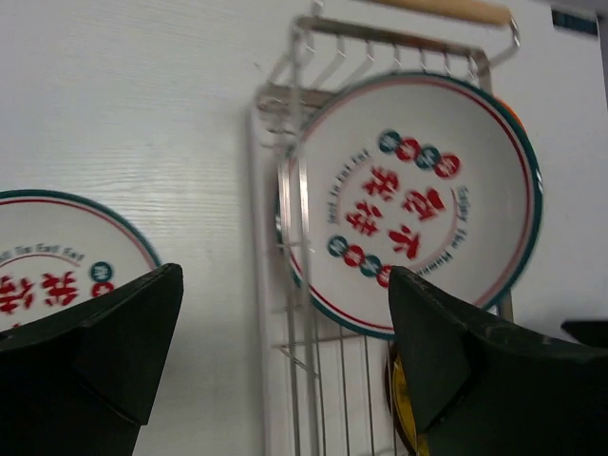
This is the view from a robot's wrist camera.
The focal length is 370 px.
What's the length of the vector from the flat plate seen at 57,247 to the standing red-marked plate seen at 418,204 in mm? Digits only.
293
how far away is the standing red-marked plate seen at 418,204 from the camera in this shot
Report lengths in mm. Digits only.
283
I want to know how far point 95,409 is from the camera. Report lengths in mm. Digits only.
88
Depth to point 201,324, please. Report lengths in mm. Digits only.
351
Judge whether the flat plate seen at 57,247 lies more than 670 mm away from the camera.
no
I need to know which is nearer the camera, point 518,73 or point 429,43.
point 429,43
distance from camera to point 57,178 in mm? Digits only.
319
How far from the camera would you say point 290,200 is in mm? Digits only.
324
